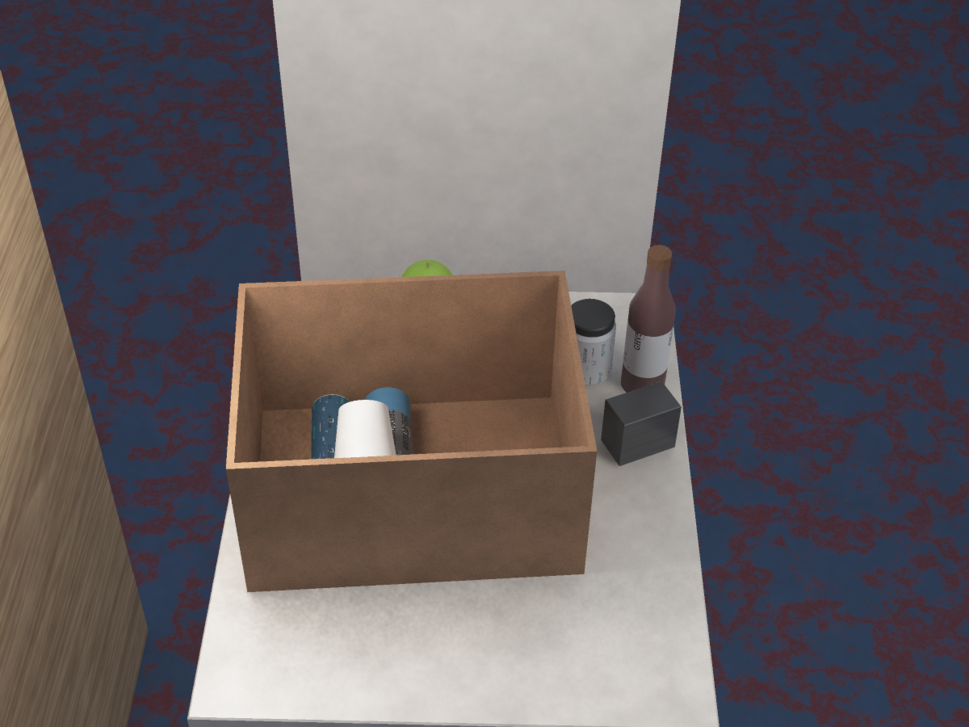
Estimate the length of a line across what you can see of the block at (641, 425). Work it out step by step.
Physical size: about 8.8 cm
Edges: (630, 392), (651, 454)
Size in pixels = sqrt((651 - 630)^2 + (454 - 392)^2) = 65 px
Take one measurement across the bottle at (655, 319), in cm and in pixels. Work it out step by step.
Physical size: about 5.8 cm
Edges: (628, 316), (673, 322)
Size in pixels = sqrt((673 - 628)^2 + (322 - 316)^2) = 45 px
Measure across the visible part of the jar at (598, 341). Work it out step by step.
Physical size: about 11.2 cm
Edges: (591, 299), (605, 379)
Size in pixels = sqrt((605 - 591)^2 + (379 - 299)^2) = 81 px
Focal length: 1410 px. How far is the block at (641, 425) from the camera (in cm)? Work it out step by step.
Depth = focal length * physical size / size in pixels = 1410 * 8.8 / 65 = 190.9 cm
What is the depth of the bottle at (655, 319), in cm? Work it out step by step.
Depth = focal length * physical size / size in pixels = 1410 * 5.8 / 45 = 181.7 cm
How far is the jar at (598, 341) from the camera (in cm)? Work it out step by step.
Depth = focal length * physical size / size in pixels = 1410 * 11.2 / 81 = 195.0 cm
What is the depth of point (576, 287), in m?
2.478
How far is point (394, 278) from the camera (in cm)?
173.4
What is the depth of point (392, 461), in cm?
152.2
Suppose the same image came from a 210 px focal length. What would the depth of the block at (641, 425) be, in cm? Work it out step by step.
Depth = focal length * physical size / size in pixels = 210 * 8.8 / 65 = 28.4 cm
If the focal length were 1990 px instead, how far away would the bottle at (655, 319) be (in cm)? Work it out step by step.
Depth = focal length * physical size / size in pixels = 1990 * 5.8 / 45 = 256.5 cm
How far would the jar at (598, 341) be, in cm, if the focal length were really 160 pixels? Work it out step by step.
Depth = focal length * physical size / size in pixels = 160 * 11.2 / 81 = 22.1 cm
